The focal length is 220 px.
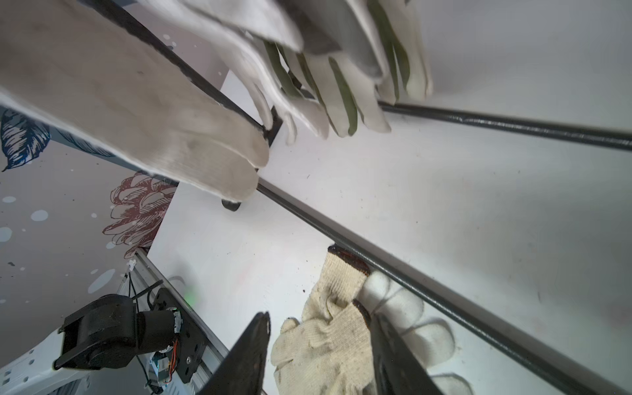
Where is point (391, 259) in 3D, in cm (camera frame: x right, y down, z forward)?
(8.8, 7.1, 26.3)

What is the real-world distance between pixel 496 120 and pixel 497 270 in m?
0.148

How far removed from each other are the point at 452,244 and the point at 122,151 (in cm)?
28.3

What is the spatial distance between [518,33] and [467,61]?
2.12 inches

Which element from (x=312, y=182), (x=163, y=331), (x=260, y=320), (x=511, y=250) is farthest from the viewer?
(x=163, y=331)

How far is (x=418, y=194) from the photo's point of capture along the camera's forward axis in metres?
0.268

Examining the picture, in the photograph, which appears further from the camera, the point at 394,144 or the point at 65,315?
the point at 65,315

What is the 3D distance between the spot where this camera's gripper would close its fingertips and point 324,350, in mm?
173

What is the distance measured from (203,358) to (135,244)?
16.94 inches

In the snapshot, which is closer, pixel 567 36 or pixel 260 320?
pixel 260 320

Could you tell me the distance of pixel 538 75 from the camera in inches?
9.41

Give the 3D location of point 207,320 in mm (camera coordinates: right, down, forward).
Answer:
(-197, 209, 397)

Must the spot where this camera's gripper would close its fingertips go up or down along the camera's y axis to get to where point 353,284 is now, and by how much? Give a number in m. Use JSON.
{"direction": "down", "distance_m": 0.048}

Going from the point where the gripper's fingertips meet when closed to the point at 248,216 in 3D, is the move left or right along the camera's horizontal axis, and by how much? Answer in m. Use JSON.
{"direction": "left", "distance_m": 0.131}

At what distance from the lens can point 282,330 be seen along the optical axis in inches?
12.05

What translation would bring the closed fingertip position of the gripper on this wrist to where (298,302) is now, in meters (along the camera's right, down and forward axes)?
(-0.026, 0.091, 0.216)

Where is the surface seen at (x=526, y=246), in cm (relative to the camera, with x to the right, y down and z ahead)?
(19.4, 4.4, 20.4)

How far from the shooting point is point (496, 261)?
21.2 centimetres

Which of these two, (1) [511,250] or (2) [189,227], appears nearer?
(1) [511,250]

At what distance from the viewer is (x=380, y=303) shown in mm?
252

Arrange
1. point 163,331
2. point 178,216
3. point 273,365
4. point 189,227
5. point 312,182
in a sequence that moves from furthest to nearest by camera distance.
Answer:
point 178,216
point 189,227
point 163,331
point 312,182
point 273,365

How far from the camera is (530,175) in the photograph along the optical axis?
0.218m

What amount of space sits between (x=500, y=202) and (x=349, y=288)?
18.2 centimetres

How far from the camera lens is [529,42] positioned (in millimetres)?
254

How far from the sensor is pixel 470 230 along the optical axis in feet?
0.756

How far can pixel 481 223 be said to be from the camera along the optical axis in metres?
0.227
